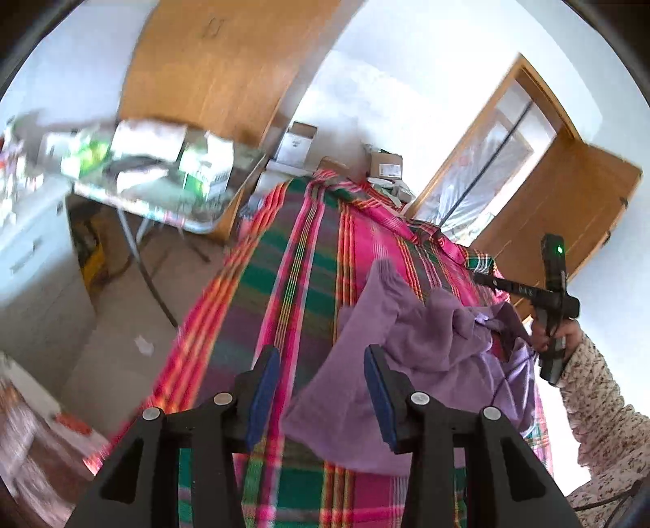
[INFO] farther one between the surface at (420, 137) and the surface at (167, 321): the surface at (420, 137)
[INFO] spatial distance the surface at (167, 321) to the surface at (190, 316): 0.800 m
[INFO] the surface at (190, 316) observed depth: 0.205 m
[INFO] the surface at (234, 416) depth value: 0.071 m
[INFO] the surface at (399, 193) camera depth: 1.299 m
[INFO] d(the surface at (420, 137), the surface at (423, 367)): 1.484 m
